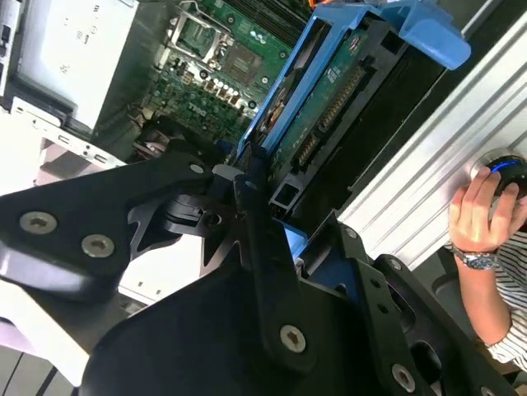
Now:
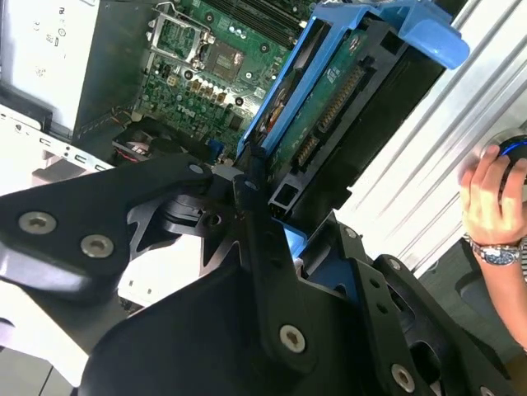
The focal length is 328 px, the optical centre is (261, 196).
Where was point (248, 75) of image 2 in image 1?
[264, 80]
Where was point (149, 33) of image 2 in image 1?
[170, 30]
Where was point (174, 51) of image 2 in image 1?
[191, 49]
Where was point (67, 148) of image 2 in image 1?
[87, 146]
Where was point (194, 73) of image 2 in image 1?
[210, 73]
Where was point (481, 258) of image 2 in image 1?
[462, 263]
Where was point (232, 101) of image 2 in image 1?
[245, 104]
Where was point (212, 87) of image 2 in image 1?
[227, 88]
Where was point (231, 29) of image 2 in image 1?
[252, 33]
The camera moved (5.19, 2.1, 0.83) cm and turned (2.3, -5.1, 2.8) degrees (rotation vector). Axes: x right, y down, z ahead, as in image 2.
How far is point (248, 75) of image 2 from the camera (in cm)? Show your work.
In image 1: (264, 80)
Lens distortion: small
Corrected for the turn = (264, 80) rotated by (-2.3, 5.1, -2.8) degrees = (288, 93)
Parallax in x = 288 - 248 = 40 px
Pixels from centre = 288 - 261 = 27 px
Depth = (focal length * move right - pixels from centre * move ahead) / parallax = (328 * 5.19 - 27 * 0.83) / 40 = (1702.32 - 22.41) / 40 = 1679.91 / 40 = 42.0 cm
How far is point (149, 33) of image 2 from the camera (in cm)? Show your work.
In image 1: (170, 30)
Lens distortion: small
Corrected for the turn = (170, 30) rotated by (-2.3, 5.1, -2.8) degrees = (195, 53)
Parallax in x = 195 - 149 = 46 px
Pixels from centre = 195 - 261 = -66 px
Depth = (focal length * move right - pixels from centre * move ahead) / parallax = (328 * 5.19 - (-66) * 0.83) / 46 = (1702.32 - (-54.78)) / 46 = 1757.1 / 46 = 38.2 cm
